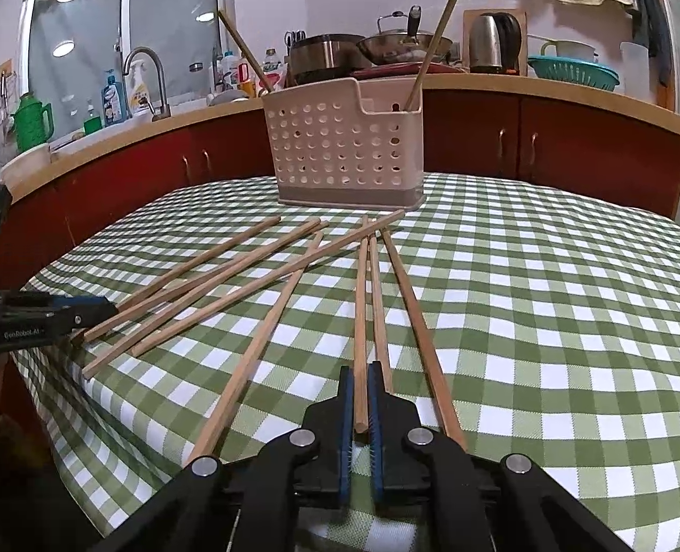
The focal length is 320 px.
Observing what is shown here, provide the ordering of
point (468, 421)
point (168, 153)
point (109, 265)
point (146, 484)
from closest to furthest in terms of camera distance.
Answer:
point (468, 421), point (146, 484), point (109, 265), point (168, 153)

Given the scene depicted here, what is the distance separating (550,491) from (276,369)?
13.1 centimetres

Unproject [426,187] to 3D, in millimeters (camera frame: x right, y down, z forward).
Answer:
(113, -120, 400)

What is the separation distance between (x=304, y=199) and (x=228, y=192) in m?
0.20

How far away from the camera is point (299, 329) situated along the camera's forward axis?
0.17 metres

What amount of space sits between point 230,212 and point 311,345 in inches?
11.94

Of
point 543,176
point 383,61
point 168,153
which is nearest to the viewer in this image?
point 543,176

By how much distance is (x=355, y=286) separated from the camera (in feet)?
0.67

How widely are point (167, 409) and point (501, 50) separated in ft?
3.16

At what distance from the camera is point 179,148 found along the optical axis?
0.73 meters

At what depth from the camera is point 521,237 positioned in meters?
0.25

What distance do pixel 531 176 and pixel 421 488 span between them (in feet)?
2.22

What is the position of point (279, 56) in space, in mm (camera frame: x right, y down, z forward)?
(-284, -992, 1157)

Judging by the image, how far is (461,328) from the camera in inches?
6.17

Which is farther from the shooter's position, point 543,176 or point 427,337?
point 543,176

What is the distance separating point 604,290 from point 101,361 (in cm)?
35.2

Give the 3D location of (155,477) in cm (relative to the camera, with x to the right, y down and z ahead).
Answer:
(-10.7, 11.0, 12.8)

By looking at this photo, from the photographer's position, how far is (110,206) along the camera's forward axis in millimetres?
639

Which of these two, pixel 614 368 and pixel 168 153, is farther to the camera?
pixel 168 153

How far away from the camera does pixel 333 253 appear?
25.4 cm

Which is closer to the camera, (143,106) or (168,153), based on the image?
(168,153)

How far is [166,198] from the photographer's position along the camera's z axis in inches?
23.85

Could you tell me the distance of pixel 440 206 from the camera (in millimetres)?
329
